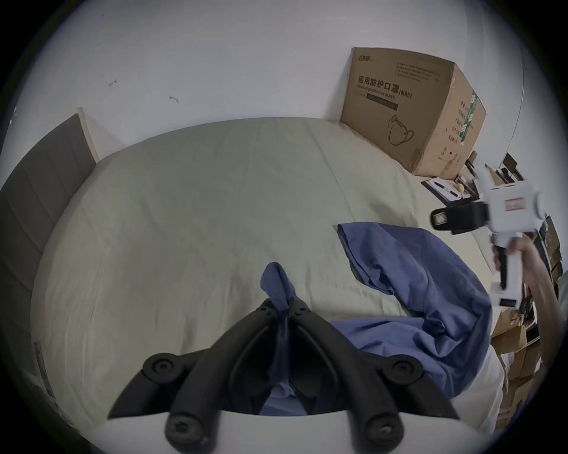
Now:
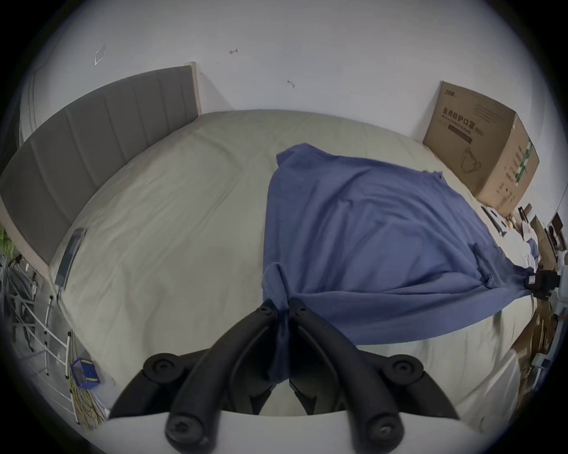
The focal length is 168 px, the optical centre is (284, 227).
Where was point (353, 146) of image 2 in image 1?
[229, 167]
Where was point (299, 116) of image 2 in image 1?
[183, 137]
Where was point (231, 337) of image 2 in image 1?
on the gripper
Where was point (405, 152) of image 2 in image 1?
[310, 145]
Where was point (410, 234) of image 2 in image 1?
hidden
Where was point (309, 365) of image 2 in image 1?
on the gripper
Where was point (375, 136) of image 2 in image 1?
[271, 135]
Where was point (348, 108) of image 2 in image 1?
[244, 106]
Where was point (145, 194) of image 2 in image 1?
out of view
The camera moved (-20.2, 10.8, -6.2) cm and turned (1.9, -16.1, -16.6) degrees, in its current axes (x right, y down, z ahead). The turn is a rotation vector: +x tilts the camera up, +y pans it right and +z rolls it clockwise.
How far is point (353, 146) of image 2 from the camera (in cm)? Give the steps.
Match in image 1: (229, 167)
Lens distortion: too large to triangulate
Estimated depth ≈ 47.6 cm
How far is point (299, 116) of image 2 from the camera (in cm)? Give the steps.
Match in image 1: (183, 137)
Lens distortion: too large to triangulate
Estimated depth ≈ 70.1 cm
